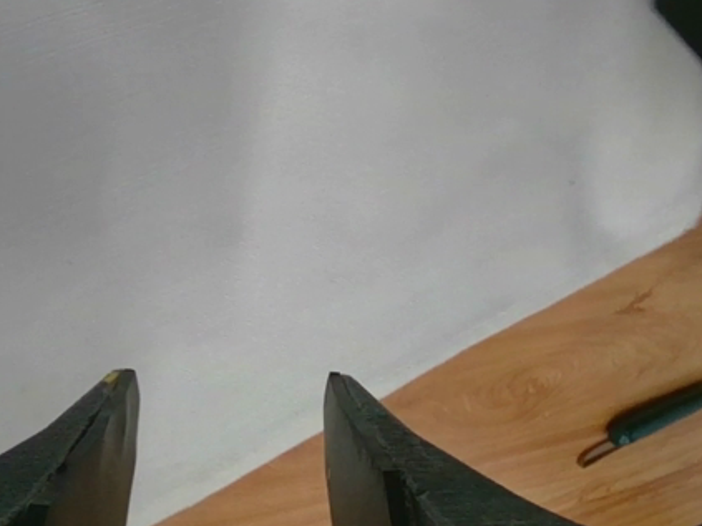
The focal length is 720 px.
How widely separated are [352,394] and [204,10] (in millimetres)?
106

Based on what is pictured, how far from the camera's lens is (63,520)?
76 mm

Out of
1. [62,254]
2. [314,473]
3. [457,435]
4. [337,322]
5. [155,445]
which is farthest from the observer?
[457,435]

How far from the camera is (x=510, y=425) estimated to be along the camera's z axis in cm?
35.0

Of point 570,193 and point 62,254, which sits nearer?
point 62,254

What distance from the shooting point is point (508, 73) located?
0.251 meters

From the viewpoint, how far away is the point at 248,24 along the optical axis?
188 mm

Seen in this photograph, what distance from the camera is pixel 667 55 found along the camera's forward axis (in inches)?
11.64

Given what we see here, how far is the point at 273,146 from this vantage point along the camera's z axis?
8.18 inches

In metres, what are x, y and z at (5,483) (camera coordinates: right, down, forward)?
(-0.042, 0.027, 0.081)

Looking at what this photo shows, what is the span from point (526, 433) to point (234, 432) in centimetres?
17.0

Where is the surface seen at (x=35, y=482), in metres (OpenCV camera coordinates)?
(-0.039, 0.027, 0.082)

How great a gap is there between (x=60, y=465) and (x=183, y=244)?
12.0cm

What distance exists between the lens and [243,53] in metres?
0.190

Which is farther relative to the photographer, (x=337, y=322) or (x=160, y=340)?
(x=337, y=322)

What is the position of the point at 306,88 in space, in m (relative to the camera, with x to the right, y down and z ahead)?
(-0.014, -0.049, 0.207)

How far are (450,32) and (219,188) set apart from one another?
8.7cm

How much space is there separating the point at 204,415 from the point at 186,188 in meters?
0.083

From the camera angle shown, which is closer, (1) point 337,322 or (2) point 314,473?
(1) point 337,322

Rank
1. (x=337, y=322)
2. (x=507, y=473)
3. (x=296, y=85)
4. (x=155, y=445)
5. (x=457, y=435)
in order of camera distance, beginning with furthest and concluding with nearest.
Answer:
1. (x=507, y=473)
2. (x=457, y=435)
3. (x=337, y=322)
4. (x=155, y=445)
5. (x=296, y=85)

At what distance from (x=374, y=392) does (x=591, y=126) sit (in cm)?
12.9

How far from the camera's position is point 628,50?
0.281 meters

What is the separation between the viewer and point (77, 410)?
0.113 metres
